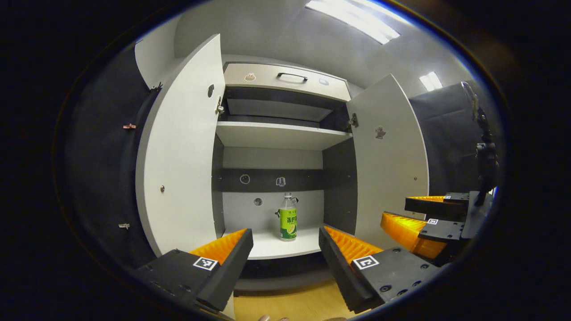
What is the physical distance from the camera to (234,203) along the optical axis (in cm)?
59.0

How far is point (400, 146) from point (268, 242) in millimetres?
566

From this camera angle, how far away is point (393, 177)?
1.004 ft

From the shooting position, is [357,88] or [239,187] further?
[357,88]

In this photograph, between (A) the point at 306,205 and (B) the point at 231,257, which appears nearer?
(B) the point at 231,257

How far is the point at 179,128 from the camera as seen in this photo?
0.17 metres

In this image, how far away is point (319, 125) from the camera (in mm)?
744

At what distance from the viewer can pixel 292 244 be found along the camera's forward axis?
0.44m

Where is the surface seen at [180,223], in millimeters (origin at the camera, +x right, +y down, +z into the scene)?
(-159, 106, 156)

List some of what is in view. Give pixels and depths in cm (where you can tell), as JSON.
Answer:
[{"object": "dark handle", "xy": [292, 76], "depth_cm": 45.3}, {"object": "clear bottle", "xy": [287, 216]}]

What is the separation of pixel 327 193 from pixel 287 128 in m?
0.42

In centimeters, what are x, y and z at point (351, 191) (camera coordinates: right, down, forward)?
(25.3, 12.7, 49.0)

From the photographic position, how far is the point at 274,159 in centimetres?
66.6

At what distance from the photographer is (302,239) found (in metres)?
0.48

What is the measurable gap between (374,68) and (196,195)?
6.469 ft

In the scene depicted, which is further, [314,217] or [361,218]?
[314,217]

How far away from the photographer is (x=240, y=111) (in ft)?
1.99

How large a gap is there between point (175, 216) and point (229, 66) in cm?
57.2
